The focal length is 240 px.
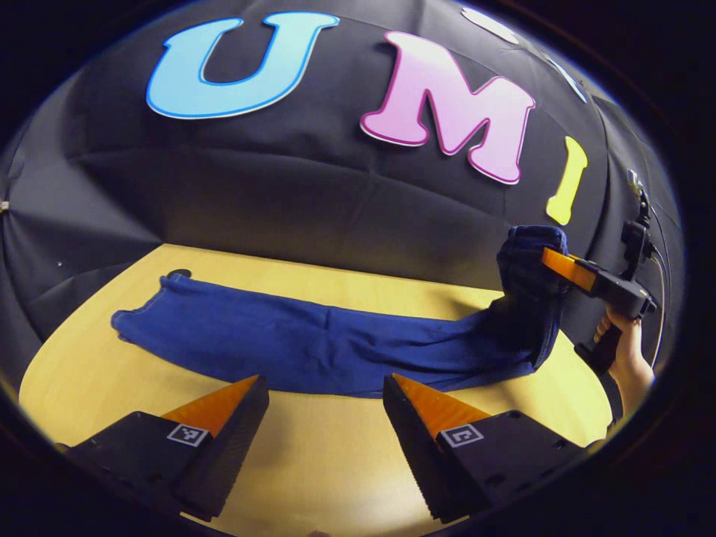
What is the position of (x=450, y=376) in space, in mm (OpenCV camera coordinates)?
(158, 198, 337)

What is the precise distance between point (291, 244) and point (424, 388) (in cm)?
42.1

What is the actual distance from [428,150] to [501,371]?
47.9cm

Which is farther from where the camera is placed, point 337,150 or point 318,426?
point 337,150

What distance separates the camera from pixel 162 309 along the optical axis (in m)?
0.285

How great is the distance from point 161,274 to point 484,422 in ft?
1.793

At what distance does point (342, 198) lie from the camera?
412 millimetres

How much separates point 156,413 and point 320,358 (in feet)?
0.810

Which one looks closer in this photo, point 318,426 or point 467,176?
point 318,426

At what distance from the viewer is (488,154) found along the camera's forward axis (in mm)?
362

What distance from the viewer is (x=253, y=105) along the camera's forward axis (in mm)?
267

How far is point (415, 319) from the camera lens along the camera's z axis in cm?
43.9

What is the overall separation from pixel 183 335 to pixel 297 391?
19.0 centimetres

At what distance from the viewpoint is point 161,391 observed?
178 millimetres

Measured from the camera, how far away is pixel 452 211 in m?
0.449

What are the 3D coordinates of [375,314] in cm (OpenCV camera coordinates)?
(3.3, 9.5, 42.9)

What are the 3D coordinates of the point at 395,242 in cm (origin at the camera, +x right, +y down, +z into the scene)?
(8.0, -6.3, 49.3)

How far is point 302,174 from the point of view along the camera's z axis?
371 millimetres

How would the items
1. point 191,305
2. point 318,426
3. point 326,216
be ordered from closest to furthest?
point 318,426, point 191,305, point 326,216

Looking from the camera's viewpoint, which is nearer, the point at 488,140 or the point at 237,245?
the point at 488,140

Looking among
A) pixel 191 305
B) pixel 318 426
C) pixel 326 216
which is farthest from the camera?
pixel 326 216

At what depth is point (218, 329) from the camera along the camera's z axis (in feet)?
0.990

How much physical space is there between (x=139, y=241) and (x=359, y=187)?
0.546m
